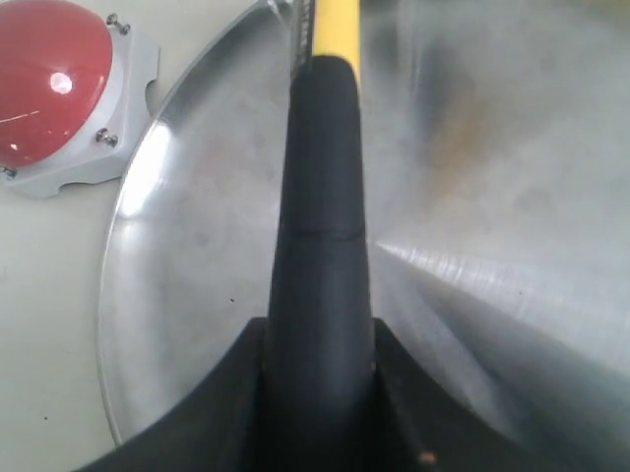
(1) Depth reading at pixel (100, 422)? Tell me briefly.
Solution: In camera coordinates, pixel (100, 422) has a depth of 226 mm.
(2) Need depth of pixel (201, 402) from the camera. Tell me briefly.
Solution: Seen from the camera, pixel (201, 402) lies at a depth of 78 mm.
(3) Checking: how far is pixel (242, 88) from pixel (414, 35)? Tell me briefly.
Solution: From pixel (242, 88) to pixel (414, 35) it is 85 mm.
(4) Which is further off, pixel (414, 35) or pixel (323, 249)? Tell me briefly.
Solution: Of pixel (414, 35) and pixel (323, 249), the one farther from the camera is pixel (414, 35).
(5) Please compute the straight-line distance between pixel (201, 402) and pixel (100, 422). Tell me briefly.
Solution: A string stretched from pixel (201, 402) to pixel (100, 422) would measure 181 mm.
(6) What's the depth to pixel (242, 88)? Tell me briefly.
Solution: Seen from the camera, pixel (242, 88) lies at a depth of 238 mm.
